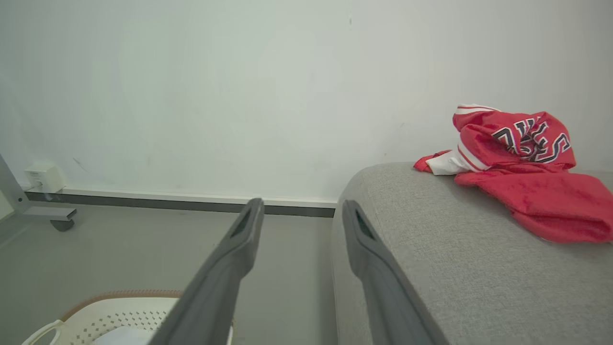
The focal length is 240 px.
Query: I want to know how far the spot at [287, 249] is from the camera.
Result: 72.3 centimetres
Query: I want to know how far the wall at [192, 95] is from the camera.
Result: 65.2 centimetres
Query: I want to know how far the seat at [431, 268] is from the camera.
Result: 25.6 centimetres
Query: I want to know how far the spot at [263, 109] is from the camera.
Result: 66.5 centimetres
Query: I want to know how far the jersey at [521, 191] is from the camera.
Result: 28.1 centimetres
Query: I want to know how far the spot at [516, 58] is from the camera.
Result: 56.2 centimetres
